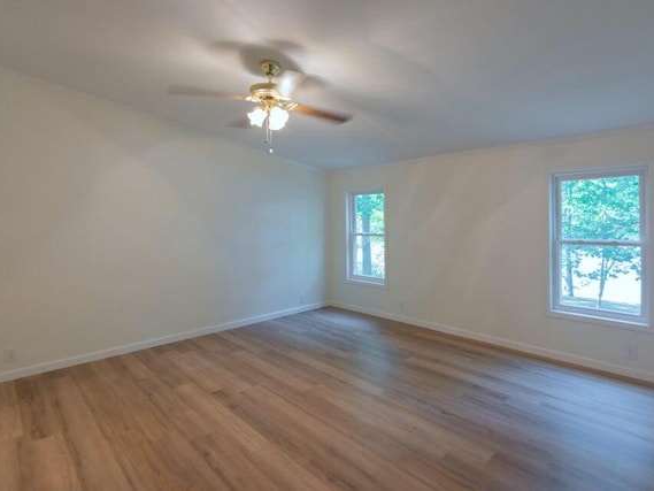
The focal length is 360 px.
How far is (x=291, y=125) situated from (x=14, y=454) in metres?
3.60

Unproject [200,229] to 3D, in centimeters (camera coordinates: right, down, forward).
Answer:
(-163, -21, 470)

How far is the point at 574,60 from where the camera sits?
7.30 ft

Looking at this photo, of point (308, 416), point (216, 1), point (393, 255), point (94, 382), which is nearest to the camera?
point (216, 1)

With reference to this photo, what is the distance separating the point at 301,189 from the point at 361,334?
2.50 metres

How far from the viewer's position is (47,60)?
3.20 m

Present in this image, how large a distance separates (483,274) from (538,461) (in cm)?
238

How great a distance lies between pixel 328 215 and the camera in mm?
6174

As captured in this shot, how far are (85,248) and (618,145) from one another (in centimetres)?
536

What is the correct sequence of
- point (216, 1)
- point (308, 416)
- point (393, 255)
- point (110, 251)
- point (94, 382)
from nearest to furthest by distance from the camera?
point (216, 1) < point (308, 416) < point (94, 382) < point (110, 251) < point (393, 255)

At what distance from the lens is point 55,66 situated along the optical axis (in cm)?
328

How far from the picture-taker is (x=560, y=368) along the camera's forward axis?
340cm

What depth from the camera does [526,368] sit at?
3421 millimetres

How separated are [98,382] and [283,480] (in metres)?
2.31

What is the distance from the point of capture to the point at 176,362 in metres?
3.83

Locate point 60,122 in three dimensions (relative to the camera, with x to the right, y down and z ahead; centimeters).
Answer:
(-266, -123, 370)

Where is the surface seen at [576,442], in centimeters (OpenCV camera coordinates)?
(163, 128, 226)

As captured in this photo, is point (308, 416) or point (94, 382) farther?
point (94, 382)

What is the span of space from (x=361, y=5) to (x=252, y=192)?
345cm

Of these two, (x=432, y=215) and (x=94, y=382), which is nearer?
(x=94, y=382)

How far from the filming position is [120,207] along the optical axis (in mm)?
4078

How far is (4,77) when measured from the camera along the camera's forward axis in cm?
343

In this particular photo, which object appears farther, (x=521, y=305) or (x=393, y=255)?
(x=393, y=255)
